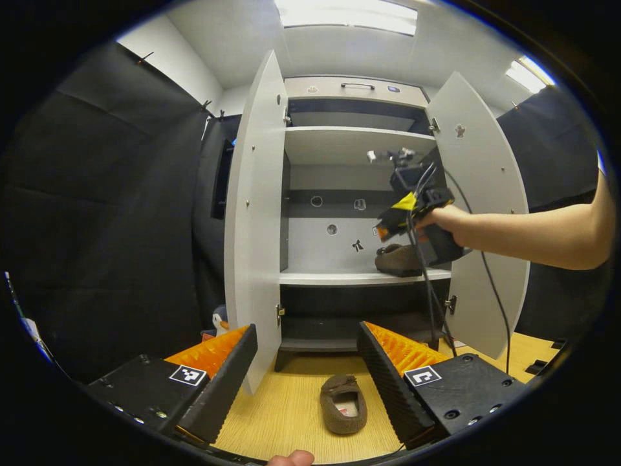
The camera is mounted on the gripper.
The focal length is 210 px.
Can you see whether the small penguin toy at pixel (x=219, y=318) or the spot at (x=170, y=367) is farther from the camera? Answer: the small penguin toy at pixel (x=219, y=318)
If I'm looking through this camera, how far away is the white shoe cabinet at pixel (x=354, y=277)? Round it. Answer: 48 cm
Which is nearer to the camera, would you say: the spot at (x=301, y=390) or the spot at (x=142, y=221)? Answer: the spot at (x=301, y=390)
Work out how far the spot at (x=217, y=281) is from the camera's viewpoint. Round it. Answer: 97 cm
